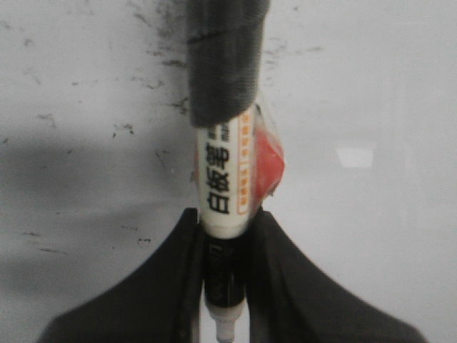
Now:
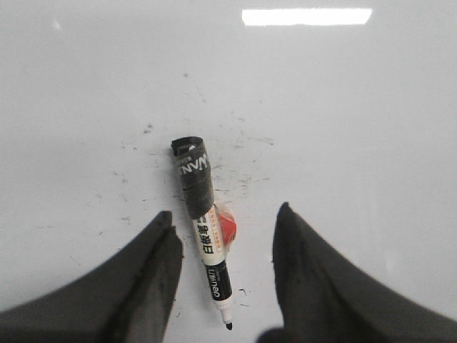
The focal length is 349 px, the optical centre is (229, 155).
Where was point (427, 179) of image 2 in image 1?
out of view
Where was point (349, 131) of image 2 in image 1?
out of view
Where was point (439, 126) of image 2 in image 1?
out of view
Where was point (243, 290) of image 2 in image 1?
hidden
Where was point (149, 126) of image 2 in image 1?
out of view
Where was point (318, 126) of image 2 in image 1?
out of view
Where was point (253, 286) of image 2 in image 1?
hidden
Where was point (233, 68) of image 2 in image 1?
out of view
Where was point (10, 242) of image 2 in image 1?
out of view
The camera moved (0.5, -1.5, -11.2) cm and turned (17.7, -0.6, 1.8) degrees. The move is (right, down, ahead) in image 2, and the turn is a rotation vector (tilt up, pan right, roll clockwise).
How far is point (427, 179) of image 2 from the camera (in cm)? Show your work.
Match in image 1: out of view, so can't triangulate
Depth ≈ 24.5 cm
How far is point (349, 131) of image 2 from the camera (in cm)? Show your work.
Match in image 1: out of view, so can't triangulate
Depth ≈ 23.0 cm
